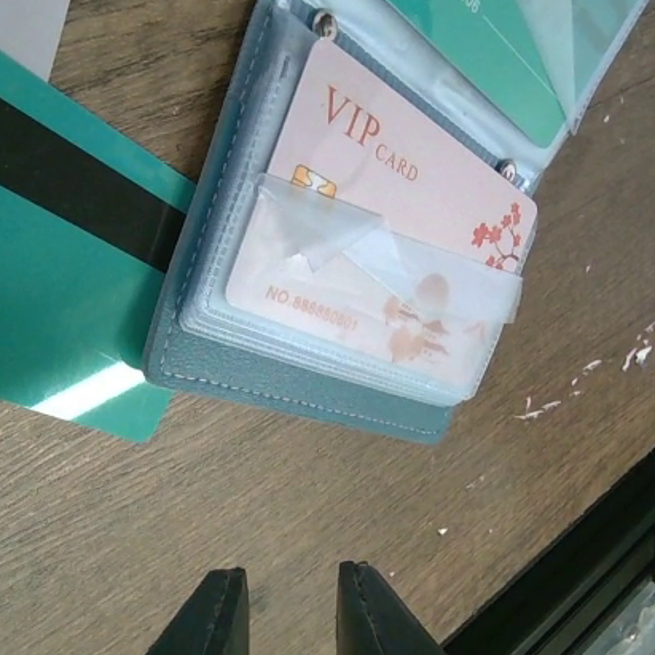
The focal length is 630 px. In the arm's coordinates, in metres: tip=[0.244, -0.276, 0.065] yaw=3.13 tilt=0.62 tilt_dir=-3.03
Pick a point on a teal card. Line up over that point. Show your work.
Teal card: at (477, 27)
Where the gripper would land: (142, 457)
Offset right in the picture ≈ 0.085 m
Offset up in the picture ≈ 0.090 m
Picture right, in the arm's axes = (cos(yaw), sin(yaw)) = (cos(3.13), sin(3.13)) = (-1.000, 0.012)
Picture up, in the arm's axes = (-sin(yaw), cos(yaw)) = (-0.012, -1.000)
Move = offset right × picture right + offset up × picture up = 0.085 × (-1.000, 0.012) + 0.090 × (-0.012, -1.000) = (-0.086, -0.089) m
Target = tip + move = (0.244, -0.276) + (-0.086, -0.089) = (0.158, -0.365) m
Length of the move = √((-0.086)² + (-0.089)²) = 0.124 m
Lined up before moving (within 0.02 m)? 0.124 ≥ 0.02, so no
